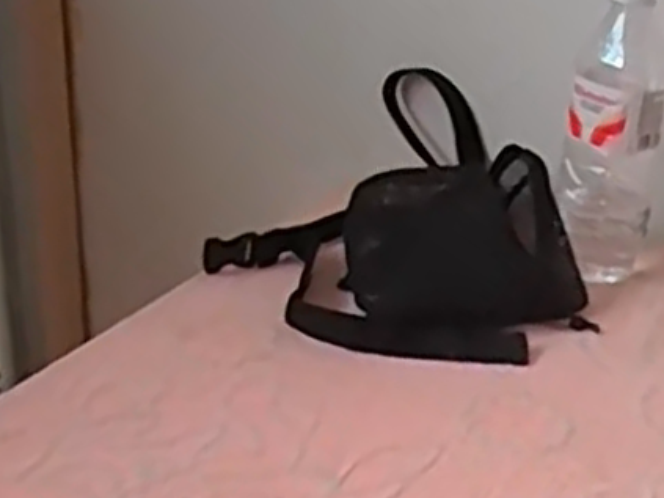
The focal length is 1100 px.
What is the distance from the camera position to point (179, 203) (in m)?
1.256

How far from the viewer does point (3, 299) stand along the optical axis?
1.358 m

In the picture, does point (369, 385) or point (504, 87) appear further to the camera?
point (504, 87)

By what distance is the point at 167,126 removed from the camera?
3.976 feet

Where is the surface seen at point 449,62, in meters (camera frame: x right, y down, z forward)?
(0.126, -0.200, 1.168)

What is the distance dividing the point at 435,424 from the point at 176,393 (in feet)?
0.506

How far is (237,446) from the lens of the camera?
2.014ft

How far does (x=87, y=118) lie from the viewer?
3.868ft

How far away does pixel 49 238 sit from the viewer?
49.31 inches

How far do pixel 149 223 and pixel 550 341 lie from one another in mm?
642

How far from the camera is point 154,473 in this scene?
23.21 inches

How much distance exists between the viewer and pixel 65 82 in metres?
1.151

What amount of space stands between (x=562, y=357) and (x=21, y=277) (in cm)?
79.4

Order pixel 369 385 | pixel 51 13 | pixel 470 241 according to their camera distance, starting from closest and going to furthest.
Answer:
pixel 369 385 < pixel 470 241 < pixel 51 13

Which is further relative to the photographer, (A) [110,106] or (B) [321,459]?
(A) [110,106]

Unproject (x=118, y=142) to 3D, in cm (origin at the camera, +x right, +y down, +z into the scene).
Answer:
(-23.2, -11.6, 120.2)

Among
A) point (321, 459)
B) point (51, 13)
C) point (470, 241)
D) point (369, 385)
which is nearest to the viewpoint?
point (321, 459)

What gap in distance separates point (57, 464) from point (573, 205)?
0.419 meters

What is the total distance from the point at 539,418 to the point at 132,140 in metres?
0.688

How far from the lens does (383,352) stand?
2.333ft

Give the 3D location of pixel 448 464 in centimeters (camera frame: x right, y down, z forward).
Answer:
(6.4, 11.9, 60.8)

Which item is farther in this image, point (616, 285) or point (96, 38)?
point (96, 38)

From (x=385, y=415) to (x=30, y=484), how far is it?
0.201 metres
